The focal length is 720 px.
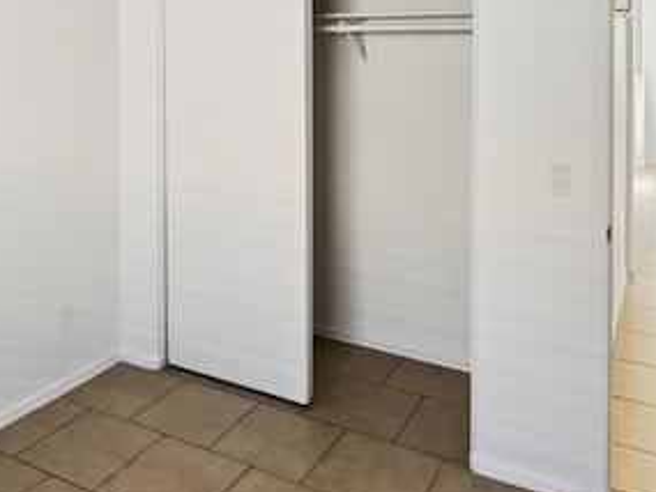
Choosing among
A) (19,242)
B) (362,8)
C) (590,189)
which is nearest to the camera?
(590,189)

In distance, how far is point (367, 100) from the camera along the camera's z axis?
3.67 meters

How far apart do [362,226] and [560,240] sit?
57.0 inches

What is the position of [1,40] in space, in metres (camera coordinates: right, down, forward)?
(-1.28, -0.81, 2.71)

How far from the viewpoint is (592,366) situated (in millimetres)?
2522

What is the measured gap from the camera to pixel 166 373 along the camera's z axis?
348cm

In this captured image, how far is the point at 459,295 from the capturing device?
3.62 m

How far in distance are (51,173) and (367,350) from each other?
6.05ft

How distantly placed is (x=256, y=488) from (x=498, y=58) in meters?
1.73

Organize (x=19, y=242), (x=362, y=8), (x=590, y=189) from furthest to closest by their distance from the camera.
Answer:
(x=362, y=8) → (x=19, y=242) → (x=590, y=189)

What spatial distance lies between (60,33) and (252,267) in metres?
1.31

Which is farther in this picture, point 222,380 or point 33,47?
point 222,380

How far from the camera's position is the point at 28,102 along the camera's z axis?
287cm

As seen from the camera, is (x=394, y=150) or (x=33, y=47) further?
(x=394, y=150)

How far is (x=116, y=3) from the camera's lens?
3.27 metres

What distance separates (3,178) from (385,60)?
1876mm

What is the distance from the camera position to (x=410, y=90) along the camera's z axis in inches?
140

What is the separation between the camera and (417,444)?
2.95 m

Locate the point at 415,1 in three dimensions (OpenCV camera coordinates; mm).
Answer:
(408, -1172, 3436)

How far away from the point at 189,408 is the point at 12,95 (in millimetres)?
1513

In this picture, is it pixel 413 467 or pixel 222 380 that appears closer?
pixel 413 467

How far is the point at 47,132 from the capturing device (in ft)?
9.77

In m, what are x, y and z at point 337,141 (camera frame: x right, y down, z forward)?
(0.04, -0.55, 3.79)
